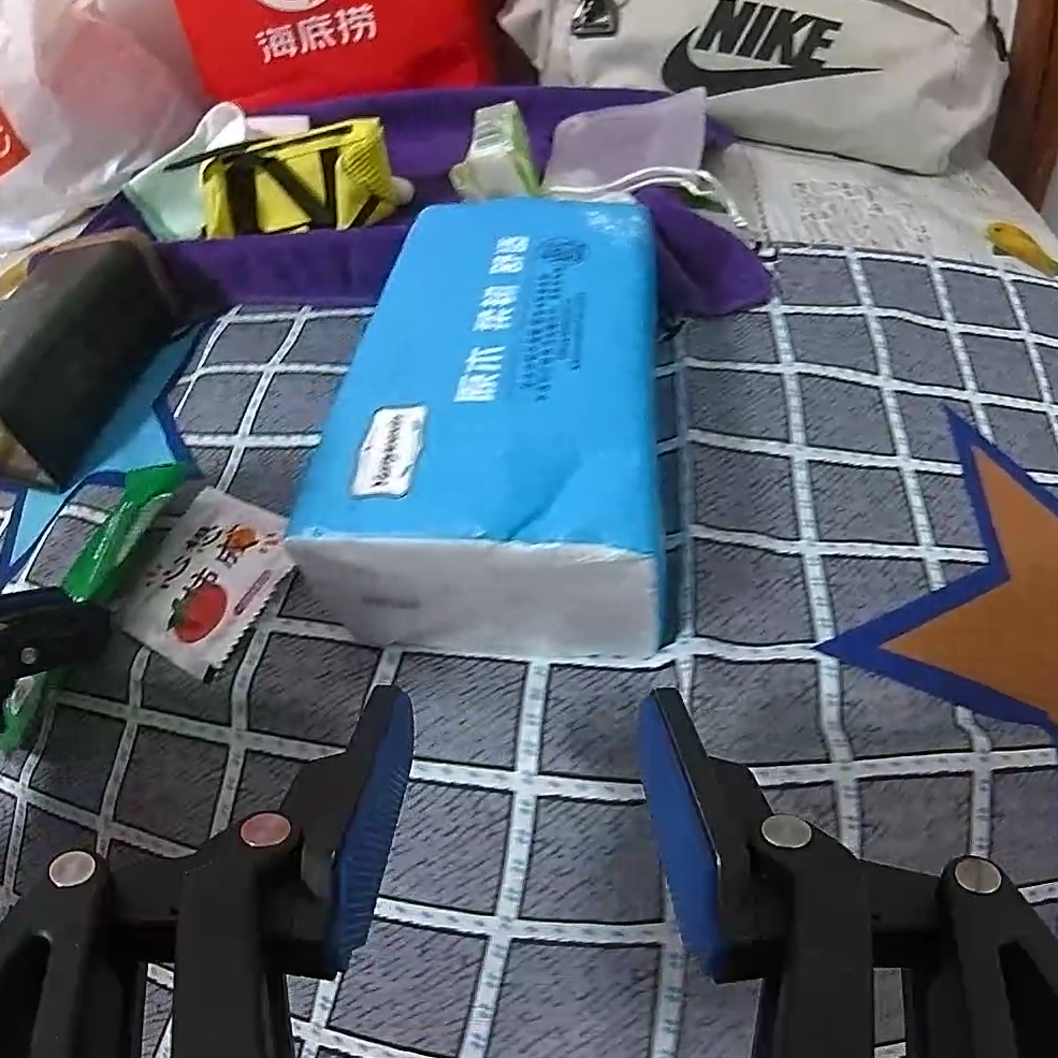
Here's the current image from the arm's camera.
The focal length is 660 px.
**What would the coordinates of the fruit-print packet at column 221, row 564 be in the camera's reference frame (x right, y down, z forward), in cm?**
(-10.3, 1.0, 20.8)

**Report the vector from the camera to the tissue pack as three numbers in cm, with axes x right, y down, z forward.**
(-1.0, -0.7, 14.5)

